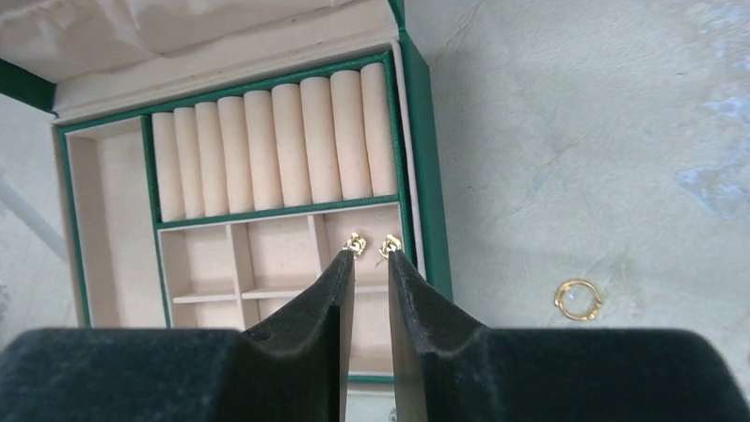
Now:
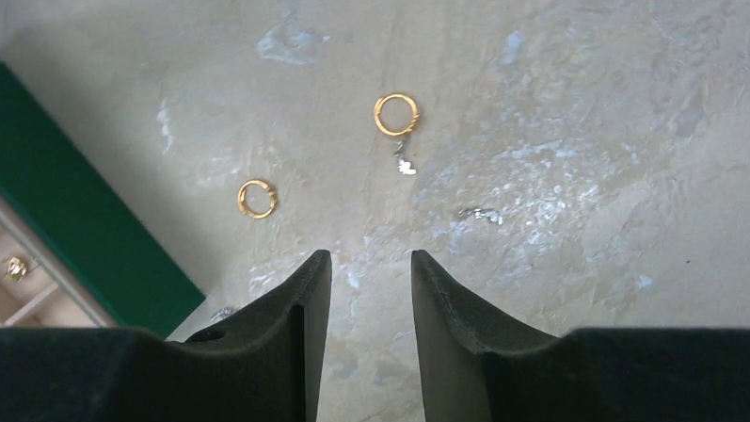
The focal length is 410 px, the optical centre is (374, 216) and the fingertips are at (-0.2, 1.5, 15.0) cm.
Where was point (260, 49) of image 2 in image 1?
[678, 178]
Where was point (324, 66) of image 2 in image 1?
[735, 226]
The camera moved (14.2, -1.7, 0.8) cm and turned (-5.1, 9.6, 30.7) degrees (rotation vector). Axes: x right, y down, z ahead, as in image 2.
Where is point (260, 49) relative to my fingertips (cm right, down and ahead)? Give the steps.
In image 1: (678, 178)
Lens distortion: small
With the camera's turn undone = (678, 178) rotated by (5.1, -9.6, -30.7) degrees = (527, 24)
Disparity in x = 527 - 260 = 267 px
Pixels from centre = 527 - 374 = 153 px
Depth = (focal length × move right - pixels from centre × move ahead) / disparity = (410 × 14.2 - 153 × 0.8) / 267 = (5822 - 122.4) / 267 = 5699.6 / 267 = 21.3 cm
Right of the camera = (x - centre x) × depth / focal length = (260 - 374) × 21.3 / 410 = -5.9 cm
Down from the camera = (y - centre y) × depth / focal length = (49 - 216) × 21.3 / 410 = -8.7 cm
From the fingertips = (right, down, depth) - fingertips = (-5.9, -8.7, 21.3) - (-0.2, 1.5, 15.0) = (-5.7, -10.2, 6.3) cm
If I closed now, would that point be between the fingertips? no
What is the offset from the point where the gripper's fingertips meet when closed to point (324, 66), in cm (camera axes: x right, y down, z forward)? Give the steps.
In image 1: (735, 226)
Lens distortion: small
With the camera's turn undone = (735, 226) rotated by (5.1, -9.6, -30.7) degrees = (588, 41)
Disparity in x = 588 - 324 = 264 px
Pixels from centre = 588 - 374 = 214 px
Depth = (focal length × move right - pixels from centre × move ahead) / disparity = (410 × 14.2 - 214 × 0.8) / 264 = (5822 - 171.2) / 264 = 5650.8 / 264 = 21.4 cm
Right of the camera = (x - centre x) × depth / focal length = (324 - 374) × 21.4 / 410 = -2.6 cm
Down from the camera = (y - centre y) × depth / focal length = (66 - 216) × 21.4 / 410 = -7.8 cm
From the fingertips = (right, down, depth) - fingertips = (-2.6, -7.8, 21.4) - (-0.2, 1.5, 15.0) = (-2.4, -9.3, 6.4) cm
If I closed now, would that point be between the fingertips? no
